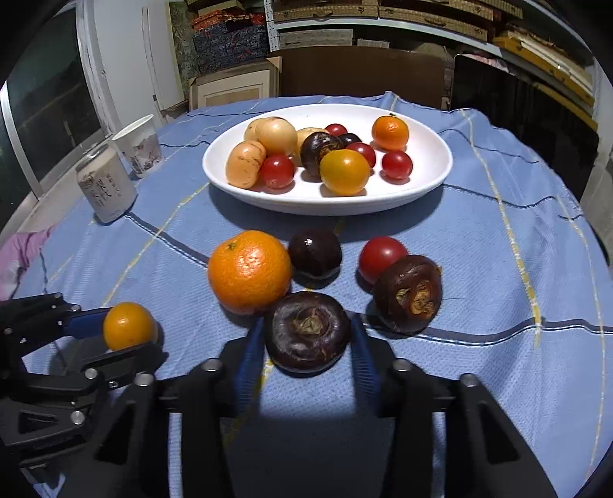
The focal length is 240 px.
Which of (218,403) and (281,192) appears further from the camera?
(281,192)

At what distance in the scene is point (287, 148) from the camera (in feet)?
0.613

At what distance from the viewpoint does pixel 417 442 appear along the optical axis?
43 mm

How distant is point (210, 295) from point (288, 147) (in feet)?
0.445

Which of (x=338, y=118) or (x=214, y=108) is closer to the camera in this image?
(x=338, y=118)

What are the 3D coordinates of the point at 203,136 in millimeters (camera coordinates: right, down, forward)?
(-186, -223, 348)

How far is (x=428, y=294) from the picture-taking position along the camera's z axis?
106 millimetres

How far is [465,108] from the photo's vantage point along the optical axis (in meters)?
0.341

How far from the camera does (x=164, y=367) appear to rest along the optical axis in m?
0.114

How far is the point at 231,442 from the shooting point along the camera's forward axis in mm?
89

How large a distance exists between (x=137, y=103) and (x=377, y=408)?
159.9 cm

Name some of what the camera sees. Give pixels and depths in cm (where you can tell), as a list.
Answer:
- drink can [106,192]
- large orange [249,271]: 10.9 cm
- dark brown water chestnut [307,330]
- white oval plate [433,180]
- red tomato [381,253]: 12.5 cm
- paper cup [140,148]: 24.5 cm

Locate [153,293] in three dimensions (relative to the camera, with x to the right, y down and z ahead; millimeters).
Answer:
(-116, 24, 149)

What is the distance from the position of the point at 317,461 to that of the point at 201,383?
0.070 m

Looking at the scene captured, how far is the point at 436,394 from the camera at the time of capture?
6.5 cm

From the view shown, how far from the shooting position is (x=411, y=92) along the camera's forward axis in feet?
2.743

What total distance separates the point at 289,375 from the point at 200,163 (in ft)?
0.923
